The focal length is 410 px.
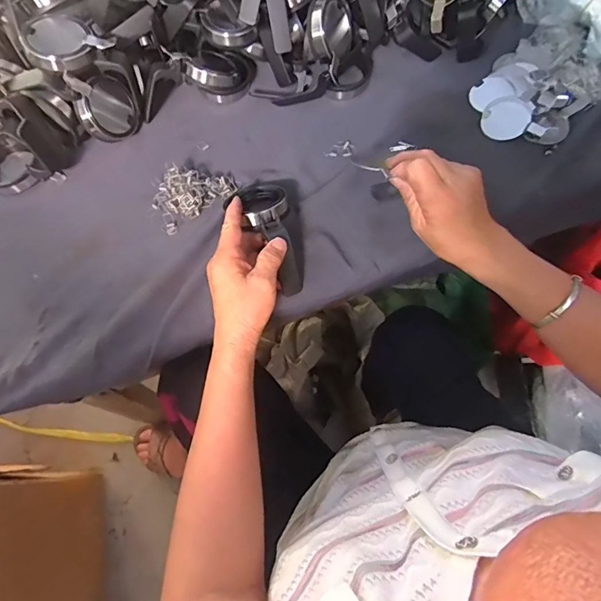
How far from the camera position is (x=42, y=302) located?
44.0cm

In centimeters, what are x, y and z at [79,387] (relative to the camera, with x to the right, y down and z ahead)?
(-21.7, 8.6, 40.5)

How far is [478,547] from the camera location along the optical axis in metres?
0.22

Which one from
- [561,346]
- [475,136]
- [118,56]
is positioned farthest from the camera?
[475,136]

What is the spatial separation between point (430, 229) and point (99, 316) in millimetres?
346

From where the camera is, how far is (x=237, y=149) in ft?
1.68

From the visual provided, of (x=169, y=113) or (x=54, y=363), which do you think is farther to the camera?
(x=169, y=113)

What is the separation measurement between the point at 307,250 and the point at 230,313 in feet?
0.41

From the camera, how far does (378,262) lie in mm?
462

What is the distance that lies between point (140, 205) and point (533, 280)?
426 millimetres

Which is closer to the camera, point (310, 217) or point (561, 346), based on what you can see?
point (561, 346)

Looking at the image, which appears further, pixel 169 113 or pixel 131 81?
pixel 169 113

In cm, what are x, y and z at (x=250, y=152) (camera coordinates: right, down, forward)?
(-6.1, -18.2, 50.8)

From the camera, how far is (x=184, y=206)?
46.9 cm

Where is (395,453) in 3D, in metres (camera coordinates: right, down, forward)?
(0.093, 0.150, 0.404)

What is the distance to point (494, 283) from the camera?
39.8 centimetres

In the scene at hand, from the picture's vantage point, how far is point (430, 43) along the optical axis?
538 millimetres

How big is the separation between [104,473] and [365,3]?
914 millimetres

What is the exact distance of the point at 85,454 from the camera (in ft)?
2.76

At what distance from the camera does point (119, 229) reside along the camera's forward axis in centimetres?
47.5

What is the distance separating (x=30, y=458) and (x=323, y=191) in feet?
2.66

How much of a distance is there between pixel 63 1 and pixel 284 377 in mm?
554

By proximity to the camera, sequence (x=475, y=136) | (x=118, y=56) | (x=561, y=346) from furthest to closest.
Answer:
(x=475, y=136)
(x=118, y=56)
(x=561, y=346)
